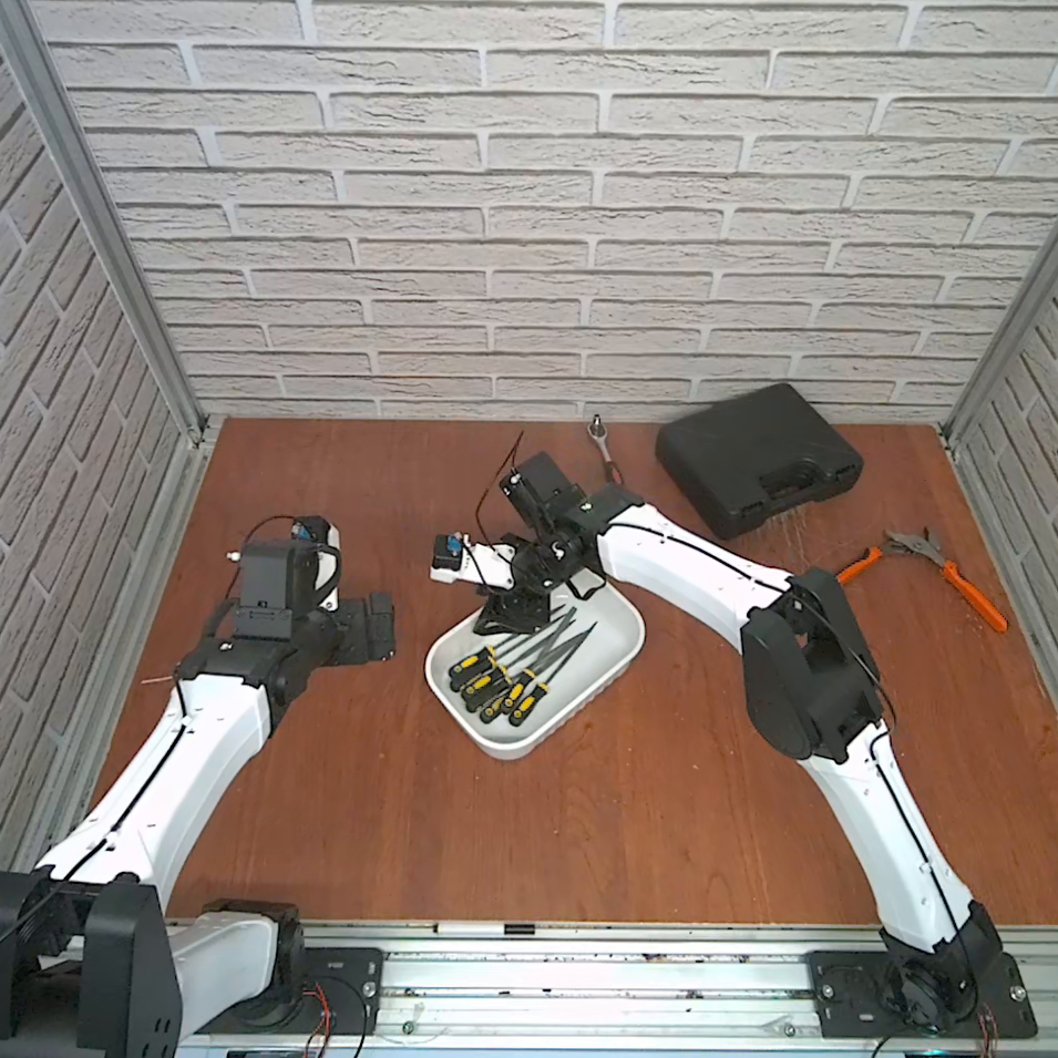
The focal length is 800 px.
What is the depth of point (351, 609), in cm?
77.6
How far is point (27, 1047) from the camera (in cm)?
40.9
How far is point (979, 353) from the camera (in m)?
1.162
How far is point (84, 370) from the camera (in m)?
0.982
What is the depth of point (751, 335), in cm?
115.1
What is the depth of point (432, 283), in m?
1.083
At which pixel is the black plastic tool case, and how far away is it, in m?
(742, 463), 1.139 m
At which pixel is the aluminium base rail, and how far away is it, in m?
(602, 1024), 0.752 m
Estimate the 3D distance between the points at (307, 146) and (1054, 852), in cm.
113.4
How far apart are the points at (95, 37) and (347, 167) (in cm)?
27.8
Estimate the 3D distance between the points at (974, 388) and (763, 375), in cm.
30.7
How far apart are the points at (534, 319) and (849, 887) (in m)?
0.791
